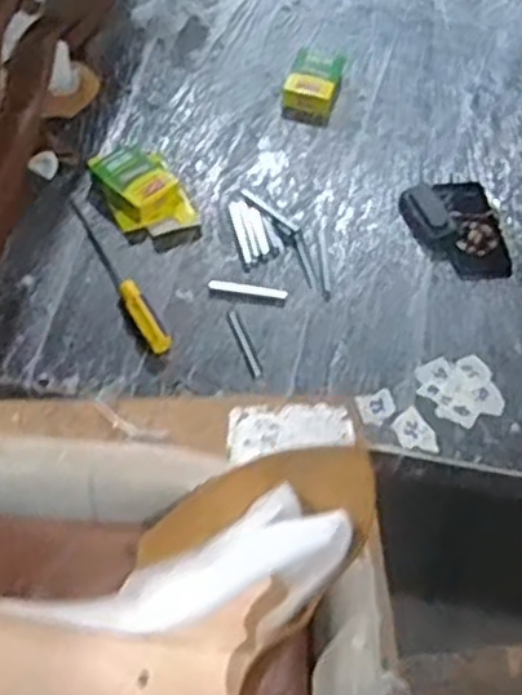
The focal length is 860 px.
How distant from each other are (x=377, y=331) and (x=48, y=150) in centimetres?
54.2

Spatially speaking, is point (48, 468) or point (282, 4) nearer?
point (48, 468)

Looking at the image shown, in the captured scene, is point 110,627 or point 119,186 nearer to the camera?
point 110,627

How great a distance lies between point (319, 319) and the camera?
1.128 metres

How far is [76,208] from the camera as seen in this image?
121.8 centimetres

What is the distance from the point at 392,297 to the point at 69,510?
0.675 m

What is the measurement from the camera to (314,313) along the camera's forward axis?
1133 millimetres

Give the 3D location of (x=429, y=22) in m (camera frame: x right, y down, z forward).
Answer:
(0.290, -0.559, 1.489)

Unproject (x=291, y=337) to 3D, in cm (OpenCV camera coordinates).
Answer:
(3.9, -1.3, 110.9)

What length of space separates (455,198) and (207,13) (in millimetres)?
574

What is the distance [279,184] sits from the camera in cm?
126.2

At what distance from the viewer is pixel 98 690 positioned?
1.744 feet

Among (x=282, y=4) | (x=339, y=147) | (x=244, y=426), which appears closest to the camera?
(x=244, y=426)

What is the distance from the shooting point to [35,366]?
42.14 inches

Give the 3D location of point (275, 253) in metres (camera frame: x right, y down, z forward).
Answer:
(0.020, -0.128, 1.179)

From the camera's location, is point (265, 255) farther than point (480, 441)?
Yes

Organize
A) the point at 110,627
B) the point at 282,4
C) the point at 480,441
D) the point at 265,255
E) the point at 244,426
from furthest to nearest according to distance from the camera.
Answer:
the point at 282,4
the point at 265,255
the point at 480,441
the point at 244,426
the point at 110,627

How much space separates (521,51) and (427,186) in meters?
0.405

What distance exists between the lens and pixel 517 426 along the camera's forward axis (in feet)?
3.453

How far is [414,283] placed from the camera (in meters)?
1.174

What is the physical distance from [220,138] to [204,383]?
1.411 feet

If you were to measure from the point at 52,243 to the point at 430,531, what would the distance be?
0.939m

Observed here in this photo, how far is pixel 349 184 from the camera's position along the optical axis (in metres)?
1.275
